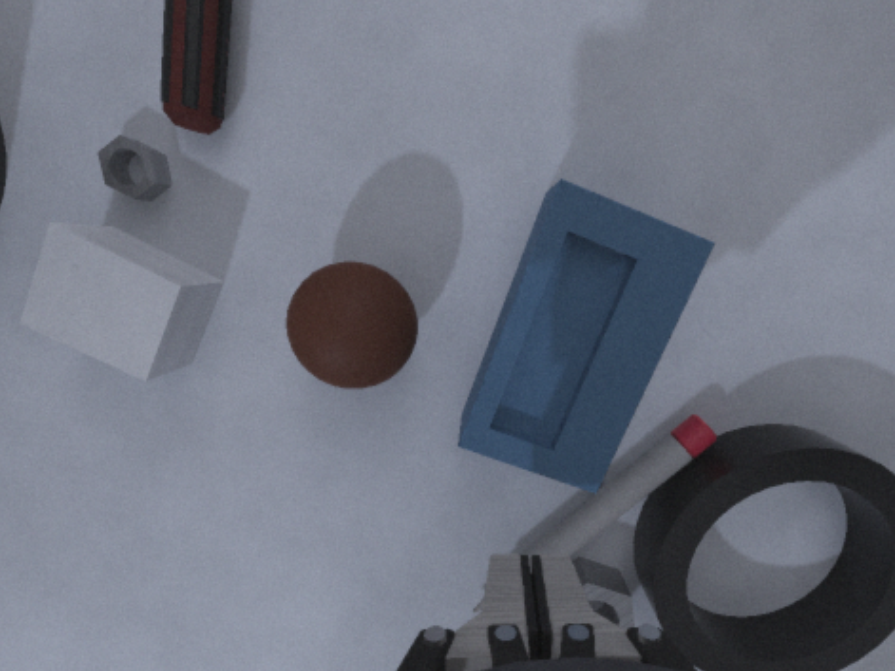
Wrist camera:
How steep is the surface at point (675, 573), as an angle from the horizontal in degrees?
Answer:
About 0 deg
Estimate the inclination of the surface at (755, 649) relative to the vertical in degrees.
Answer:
About 0 deg
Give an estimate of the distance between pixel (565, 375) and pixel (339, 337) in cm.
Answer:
About 6.8 cm
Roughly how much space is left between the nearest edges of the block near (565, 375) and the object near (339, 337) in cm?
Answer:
About 2.3 cm
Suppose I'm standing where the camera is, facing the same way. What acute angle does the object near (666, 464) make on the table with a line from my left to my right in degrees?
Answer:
About 44 deg
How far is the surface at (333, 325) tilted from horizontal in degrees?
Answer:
About 9 deg
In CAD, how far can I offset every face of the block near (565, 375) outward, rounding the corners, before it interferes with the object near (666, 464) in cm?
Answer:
About 1.5 cm
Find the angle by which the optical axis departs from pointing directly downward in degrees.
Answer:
About 10 deg
